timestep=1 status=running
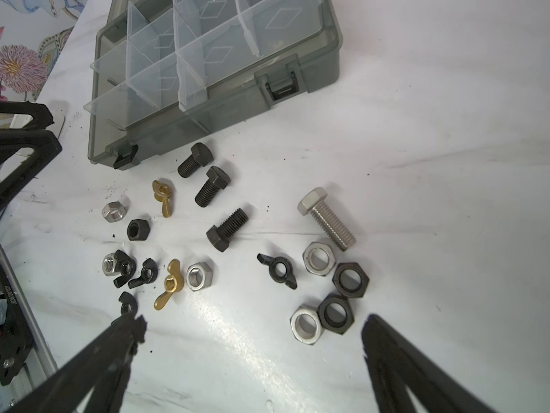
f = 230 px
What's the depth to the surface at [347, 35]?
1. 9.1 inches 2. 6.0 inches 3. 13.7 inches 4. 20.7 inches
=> 1
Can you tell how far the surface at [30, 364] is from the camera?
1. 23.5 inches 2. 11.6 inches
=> 2
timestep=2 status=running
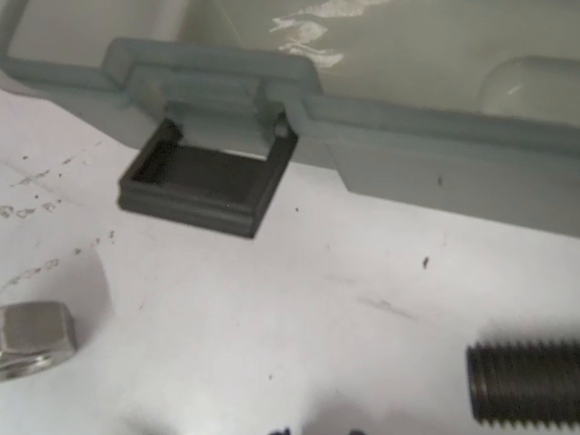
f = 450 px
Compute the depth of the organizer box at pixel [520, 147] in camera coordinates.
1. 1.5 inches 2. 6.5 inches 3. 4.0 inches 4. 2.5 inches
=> 4
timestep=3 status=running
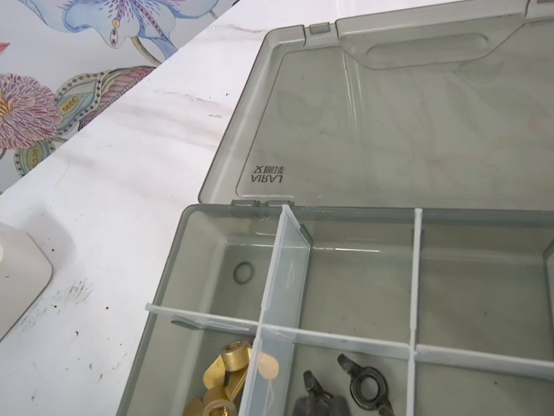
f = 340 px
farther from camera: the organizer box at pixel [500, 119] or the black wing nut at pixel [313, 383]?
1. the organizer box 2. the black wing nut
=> 1
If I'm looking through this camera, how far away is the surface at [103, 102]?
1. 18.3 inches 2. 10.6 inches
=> 1
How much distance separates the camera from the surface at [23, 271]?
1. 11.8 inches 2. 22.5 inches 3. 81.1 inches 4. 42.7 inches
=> 1
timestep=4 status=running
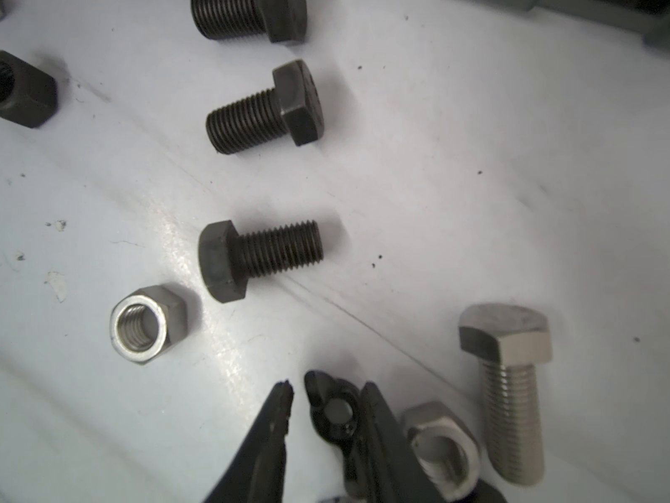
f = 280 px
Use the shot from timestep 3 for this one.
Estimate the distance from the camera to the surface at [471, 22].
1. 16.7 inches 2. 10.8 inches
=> 2
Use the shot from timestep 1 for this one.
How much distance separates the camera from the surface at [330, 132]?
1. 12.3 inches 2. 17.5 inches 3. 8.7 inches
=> 3
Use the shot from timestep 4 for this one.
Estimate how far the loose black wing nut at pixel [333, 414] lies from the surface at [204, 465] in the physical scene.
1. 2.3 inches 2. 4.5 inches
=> 1
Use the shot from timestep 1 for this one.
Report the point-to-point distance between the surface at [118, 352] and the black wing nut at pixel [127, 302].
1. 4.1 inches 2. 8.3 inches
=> 2
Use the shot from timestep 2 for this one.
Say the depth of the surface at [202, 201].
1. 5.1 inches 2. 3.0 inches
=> 2
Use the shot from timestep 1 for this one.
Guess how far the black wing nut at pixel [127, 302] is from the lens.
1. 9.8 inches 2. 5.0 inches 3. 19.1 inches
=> 1
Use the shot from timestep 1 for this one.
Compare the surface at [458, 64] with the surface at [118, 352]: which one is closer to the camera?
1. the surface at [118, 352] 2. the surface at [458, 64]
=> 1
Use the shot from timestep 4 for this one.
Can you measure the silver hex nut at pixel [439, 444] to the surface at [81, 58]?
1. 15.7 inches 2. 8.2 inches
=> 2
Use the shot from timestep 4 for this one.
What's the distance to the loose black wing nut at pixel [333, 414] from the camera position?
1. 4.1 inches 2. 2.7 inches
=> 1
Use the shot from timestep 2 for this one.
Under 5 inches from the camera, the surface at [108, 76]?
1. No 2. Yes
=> 2
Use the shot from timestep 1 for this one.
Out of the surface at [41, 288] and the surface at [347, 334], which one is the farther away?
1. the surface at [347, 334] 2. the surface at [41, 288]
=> 2
